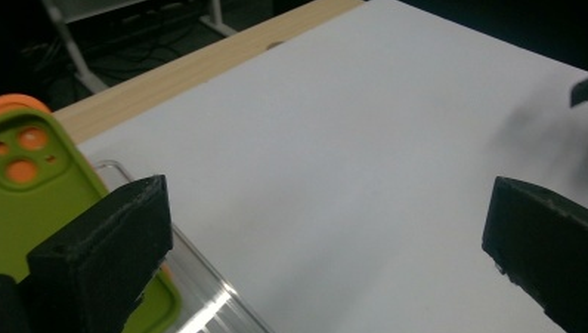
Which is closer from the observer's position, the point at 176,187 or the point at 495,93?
the point at 176,187

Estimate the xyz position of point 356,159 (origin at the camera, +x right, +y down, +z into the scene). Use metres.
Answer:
(0.063, -0.007, 0.322)

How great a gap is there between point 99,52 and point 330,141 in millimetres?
1770

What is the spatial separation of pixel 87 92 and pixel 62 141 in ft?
4.986

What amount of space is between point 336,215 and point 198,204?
11.9 cm

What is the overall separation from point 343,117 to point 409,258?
6.67 inches

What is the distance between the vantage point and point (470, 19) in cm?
81.8

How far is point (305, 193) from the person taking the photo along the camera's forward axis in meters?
0.291

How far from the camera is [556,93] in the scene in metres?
0.411

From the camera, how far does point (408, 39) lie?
481 millimetres

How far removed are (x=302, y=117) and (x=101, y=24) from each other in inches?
76.33

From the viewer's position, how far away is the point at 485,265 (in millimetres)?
255

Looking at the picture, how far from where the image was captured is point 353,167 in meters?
0.314

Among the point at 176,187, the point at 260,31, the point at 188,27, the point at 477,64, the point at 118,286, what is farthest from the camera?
the point at 188,27

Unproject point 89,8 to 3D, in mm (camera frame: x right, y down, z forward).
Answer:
(-886, -685, 1389)

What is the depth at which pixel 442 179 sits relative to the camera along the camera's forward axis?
1.016ft

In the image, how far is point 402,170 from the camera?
314 millimetres

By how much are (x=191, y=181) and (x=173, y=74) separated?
0.692ft

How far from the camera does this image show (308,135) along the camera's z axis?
0.340 meters

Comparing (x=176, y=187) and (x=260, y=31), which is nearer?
(x=176, y=187)

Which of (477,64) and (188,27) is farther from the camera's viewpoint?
(188,27)

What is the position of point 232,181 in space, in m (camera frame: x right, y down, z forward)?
(-0.056, 0.014, 0.296)

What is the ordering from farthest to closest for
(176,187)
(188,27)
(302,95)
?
(188,27), (302,95), (176,187)
